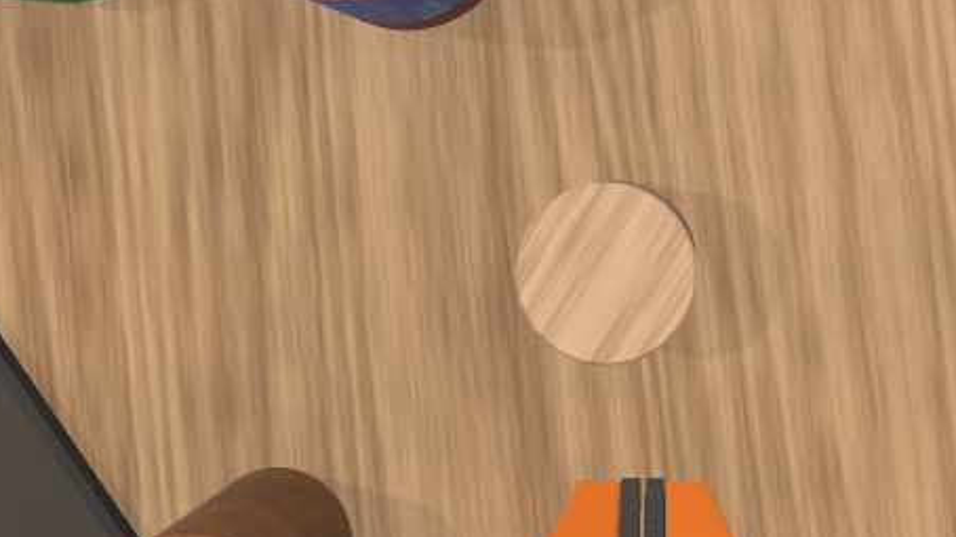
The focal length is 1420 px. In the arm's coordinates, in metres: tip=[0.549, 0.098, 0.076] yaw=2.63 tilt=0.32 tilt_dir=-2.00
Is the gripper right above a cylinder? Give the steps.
Cylinder: pixel (607, 272)
Going straight down, the gripper lands at: (664, 360)
Offset right in the image ≈ -0.010 m
Offset up in the image ≈ 0.021 m
Image right, in the arm's axes = (cos(yaw), sin(yaw)) = (cos(2.63), sin(2.63)) = (-0.872, 0.490)
Image up, in the arm's axes = (-sin(yaw), cos(yaw)) = (-0.490, -0.872)
Move = offset right · image right + offset up · image up = -0.010 · (-0.872, 0.490) + 0.021 · (-0.490, -0.872) = (-0.002, -0.023) m
Target = tip + move = (0.549, 0.098) + (-0.002, -0.023) = (0.547, 0.075) m
Distance to move = √((-0.002)² + (-0.023)²) = 0.023 m
Lined up (within 0.02 m)? 0.023 ≥ 0.02, so no
